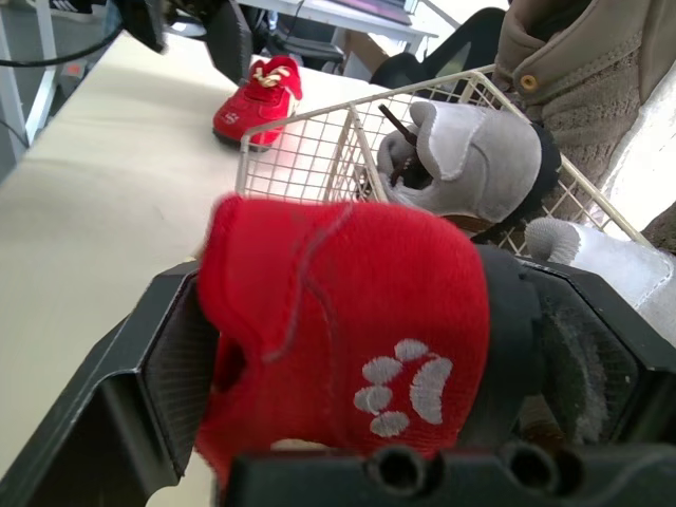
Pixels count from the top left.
[INFO] point 438,279 depth estimate: 73 millimetres
[INFO] point 618,20–point 511,417 distance: 181 millimetres
[INFO] point 423,235 depth value: 76 millimetres
[INFO] point 618,20 depth estimate: 172 millimetres
[INFO] point 552,289 depth estimate: 81 millimetres
[INFO] farther item, point 461,369 vs point 338,150: point 338,150
